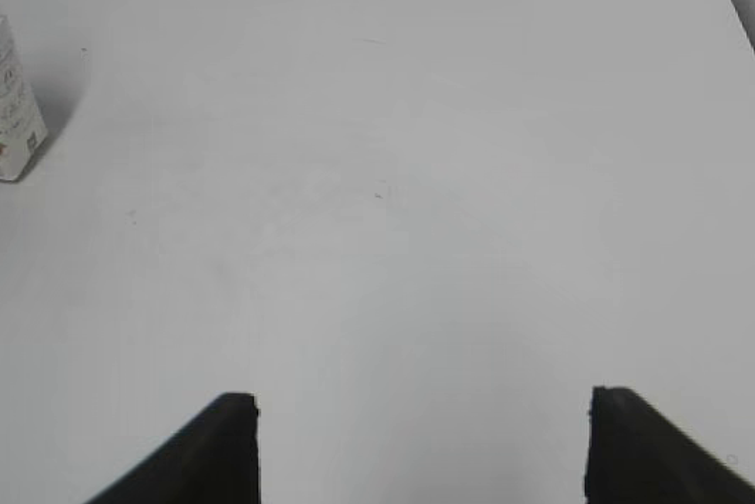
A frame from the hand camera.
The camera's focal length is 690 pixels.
Input: Would you need to slide right to line up with the bottle?
Output: no
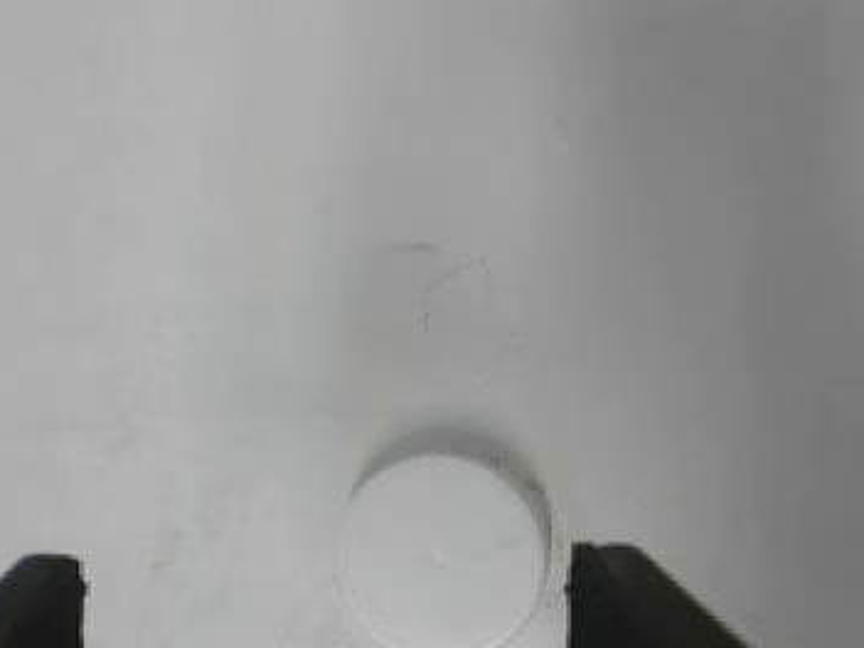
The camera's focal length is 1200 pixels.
Input: Would you need to slide right to line up with the cap?
Output: yes
